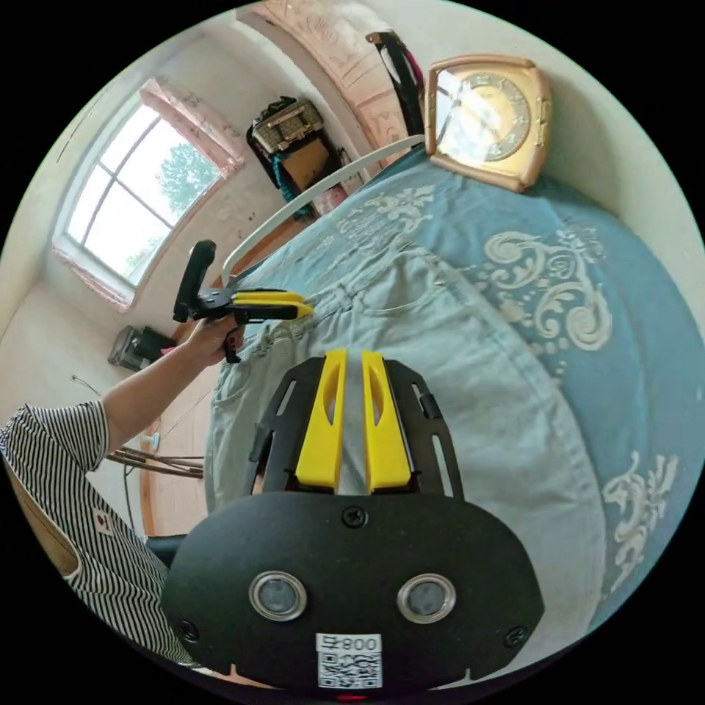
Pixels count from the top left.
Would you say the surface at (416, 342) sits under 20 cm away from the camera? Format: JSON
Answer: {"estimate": false}
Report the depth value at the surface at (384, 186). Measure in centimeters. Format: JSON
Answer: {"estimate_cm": 51.1}
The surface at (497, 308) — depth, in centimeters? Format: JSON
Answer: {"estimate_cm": 24.3}
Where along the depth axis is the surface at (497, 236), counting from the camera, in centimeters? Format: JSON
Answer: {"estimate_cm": 27.9}
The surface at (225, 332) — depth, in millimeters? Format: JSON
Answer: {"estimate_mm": 289}
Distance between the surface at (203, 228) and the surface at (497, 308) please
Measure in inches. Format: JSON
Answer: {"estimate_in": 124.7}
